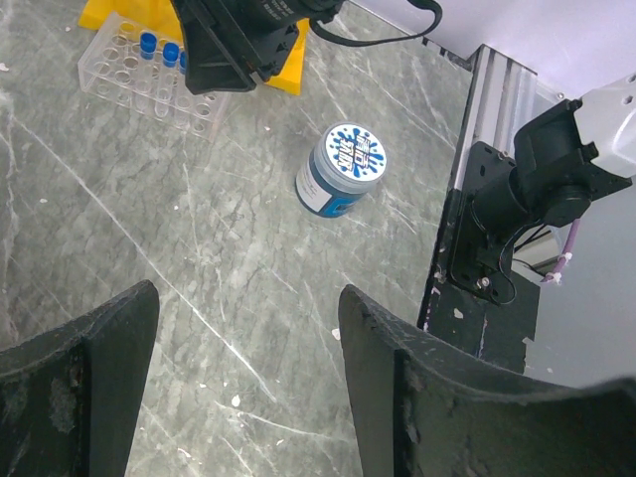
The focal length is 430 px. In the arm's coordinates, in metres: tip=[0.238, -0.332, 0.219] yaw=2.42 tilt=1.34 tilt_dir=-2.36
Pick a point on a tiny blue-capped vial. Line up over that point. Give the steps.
Tiny blue-capped vial: at (147, 39)
Where the gripper would land: (185, 373)
Offset right in the picture ≈ -0.060 m
Offset up in the picture ≈ 0.244 m
Picture right, in the arm's axes = (cos(yaw), sin(yaw)) = (cos(2.42), sin(2.42)) = (-0.751, 0.661)
Picture up, in the arm's axes = (-sin(yaw), cos(yaw)) = (-0.661, -0.751)
Move = offset right × picture right + offset up × picture up = -0.060 × (-0.751, 0.661) + 0.244 × (-0.661, -0.751) = (-0.116, -0.223) m
Goal = tip + move = (0.238, -0.332) + (-0.116, -0.223) = (0.122, -0.555) m
Distance to move = √((-0.116)² + (-0.223)²) = 0.251 m
Lined up to begin with (within 0.02 m)? 0.251 ≥ 0.02, so no
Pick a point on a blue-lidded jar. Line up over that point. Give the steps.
Blue-lidded jar: at (344, 168)
Where the gripper would land: (185, 373)
Offset right in the picture ≈ 0.112 m
Offset up in the picture ≈ 0.163 m
Picture right, in the arm's axes = (cos(yaw), sin(yaw)) = (cos(2.42), sin(2.42)) = (-0.751, 0.661)
Picture up, in the arm's axes = (-sin(yaw), cos(yaw)) = (-0.661, -0.751)
Move = offset right × picture right + offset up × picture up = 0.112 × (-0.751, 0.661) + 0.163 × (-0.661, -0.751) = (-0.192, -0.048) m
Goal = tip + move = (0.238, -0.332) + (-0.192, -0.048) = (0.046, -0.380) m
Distance to move = √((-0.192)² + (-0.048)²) = 0.198 m
Lined up to begin with (within 0.02 m)? 0.198 ≥ 0.02, so no
